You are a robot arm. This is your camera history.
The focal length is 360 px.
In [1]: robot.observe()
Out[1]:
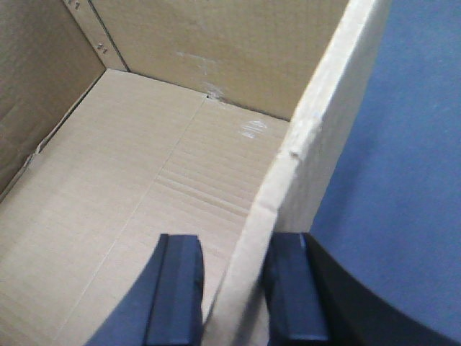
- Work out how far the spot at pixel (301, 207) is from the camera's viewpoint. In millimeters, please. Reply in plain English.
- Estimated at 137 mm.
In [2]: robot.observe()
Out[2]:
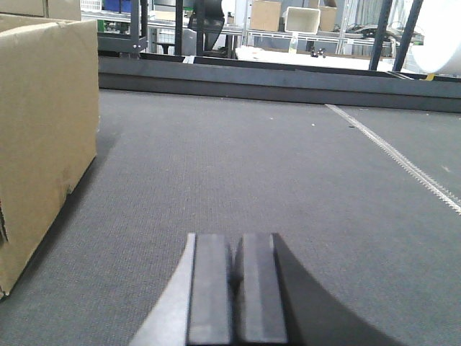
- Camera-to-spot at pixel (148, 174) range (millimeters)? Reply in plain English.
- The depth is 507 mm.
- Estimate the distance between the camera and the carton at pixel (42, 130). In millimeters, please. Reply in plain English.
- It's 320 mm away.
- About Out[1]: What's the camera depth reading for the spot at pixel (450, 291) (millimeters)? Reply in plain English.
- Around 397 mm.
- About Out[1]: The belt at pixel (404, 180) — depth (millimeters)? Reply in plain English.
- The depth is 479 mm.
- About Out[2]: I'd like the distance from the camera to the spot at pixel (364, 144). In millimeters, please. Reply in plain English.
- The camera is 698 mm from the spot at pixel (364, 144).
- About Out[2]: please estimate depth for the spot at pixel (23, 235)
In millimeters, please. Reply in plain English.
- 299 mm, roughly.
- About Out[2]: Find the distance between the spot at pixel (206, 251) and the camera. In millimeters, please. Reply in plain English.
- Estimated at 98 mm.
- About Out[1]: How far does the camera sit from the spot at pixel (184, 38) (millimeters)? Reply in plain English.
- I'd estimate 319 mm.
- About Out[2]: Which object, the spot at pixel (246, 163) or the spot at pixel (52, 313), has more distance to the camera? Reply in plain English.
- The spot at pixel (246, 163), I'd say.
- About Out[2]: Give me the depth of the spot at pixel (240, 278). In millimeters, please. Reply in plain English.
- I'd say 89 mm.
